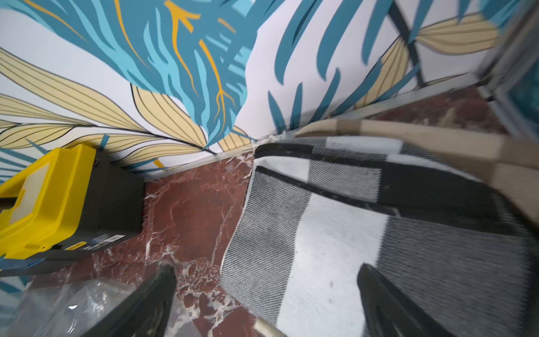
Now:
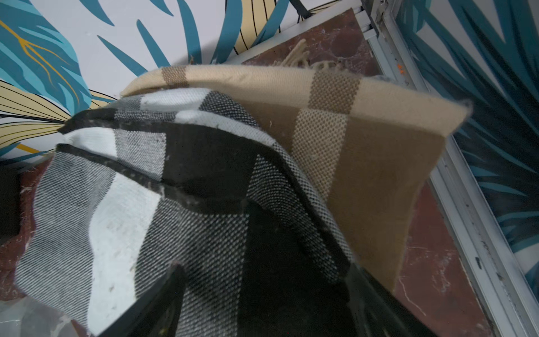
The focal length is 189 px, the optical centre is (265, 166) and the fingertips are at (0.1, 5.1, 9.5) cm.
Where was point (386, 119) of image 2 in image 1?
out of view
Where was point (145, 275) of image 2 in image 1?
[389, 275]
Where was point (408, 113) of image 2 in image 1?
out of view
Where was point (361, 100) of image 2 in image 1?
out of view
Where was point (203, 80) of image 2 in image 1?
[379, 132]
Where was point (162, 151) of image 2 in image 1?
[373, 181]
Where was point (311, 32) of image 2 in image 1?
[431, 99]
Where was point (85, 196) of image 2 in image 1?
[274, 208]
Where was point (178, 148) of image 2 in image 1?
[401, 181]
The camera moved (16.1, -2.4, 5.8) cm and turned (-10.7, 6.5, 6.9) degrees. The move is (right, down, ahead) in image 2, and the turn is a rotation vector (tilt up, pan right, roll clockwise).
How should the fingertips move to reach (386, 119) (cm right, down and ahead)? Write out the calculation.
Same point in image 1: out of view, so can't triangulate
Depth ≈ 12.0 cm
Right of the camera ≈ 7.7 cm
Down from the camera ≈ -2.8 cm
Offset = (right, down, depth) - fingertips = (7.7, -2.8, 12.0) - (0.1, 5.1, 9.5) = (7.6, -7.9, 2.5) cm
Between the fingers? no
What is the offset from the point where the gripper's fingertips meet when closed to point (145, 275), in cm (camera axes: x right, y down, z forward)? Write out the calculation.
Same point in image 1: (389, 275)
Lens distortion: small
With the camera's turn undone = (389, 275) rotated by (10.7, -6.5, -6.9) degrees = (361, 215)
Disparity in x = 361 - 145 = 216 px
Pixels from centre = 361 - 265 = 96 px
Depth = (focal length * move right - pixels from centre * move ahead) / disparity = (189 * 16.1 - 96 * 5.8) / 216 = (3042.9 - 556.8) / 216 = 2486.1 / 216 = 11.5 cm
Right of the camera ≈ -7.3 cm
Down from the camera ≈ 6.2 cm
Offset = (right, down, depth) - fingertips = (-7.3, 6.2, 11.5) - (0.1, 5.1, 9.5) = (-7.4, 1.1, 2.0) cm
Between the fingers? no
